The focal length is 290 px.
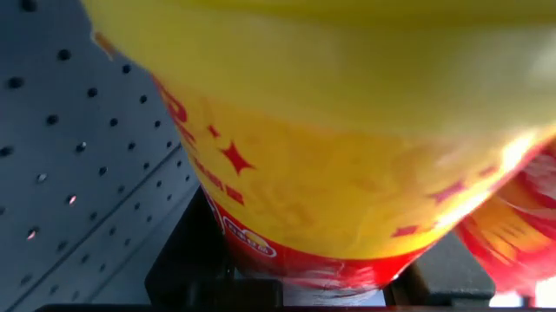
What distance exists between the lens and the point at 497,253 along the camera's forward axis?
0.177m

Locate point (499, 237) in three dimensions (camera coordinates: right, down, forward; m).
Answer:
(0.135, 0.047, 0.172)

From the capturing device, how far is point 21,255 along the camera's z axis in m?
0.156

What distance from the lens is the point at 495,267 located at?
182 millimetres

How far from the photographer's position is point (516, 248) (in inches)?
6.57

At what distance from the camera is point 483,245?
18.2cm

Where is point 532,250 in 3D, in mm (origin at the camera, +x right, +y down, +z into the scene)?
(146, 52, 162)

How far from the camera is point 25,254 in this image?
15.8 cm

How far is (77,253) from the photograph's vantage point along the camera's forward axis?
0.612 feet

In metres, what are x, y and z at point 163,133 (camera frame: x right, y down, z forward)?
(-0.080, -0.019, 0.200)

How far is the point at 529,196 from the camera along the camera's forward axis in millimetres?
151

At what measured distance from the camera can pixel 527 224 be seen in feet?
0.514
